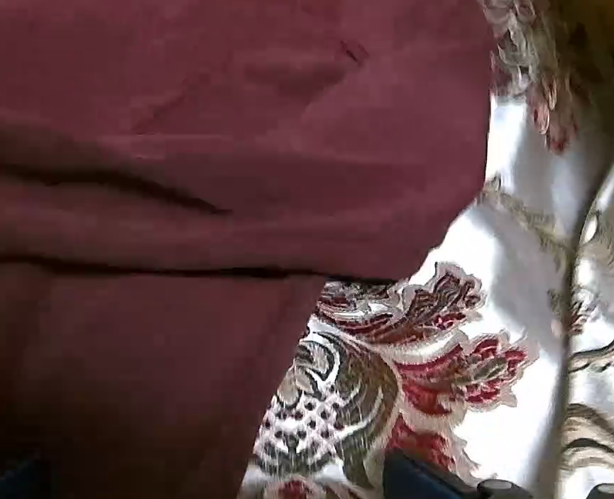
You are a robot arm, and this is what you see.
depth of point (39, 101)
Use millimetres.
241
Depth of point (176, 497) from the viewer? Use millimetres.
125
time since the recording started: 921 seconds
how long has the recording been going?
921 seconds
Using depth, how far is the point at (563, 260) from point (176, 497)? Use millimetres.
218
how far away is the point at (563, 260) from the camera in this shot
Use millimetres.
250
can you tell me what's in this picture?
a close view of a creased dark red cloth lying over white upholstery-like fabric with red, brown and gold floral designs.
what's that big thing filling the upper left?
a piece of maroon cloth
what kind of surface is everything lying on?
white fabric with a floral pattern
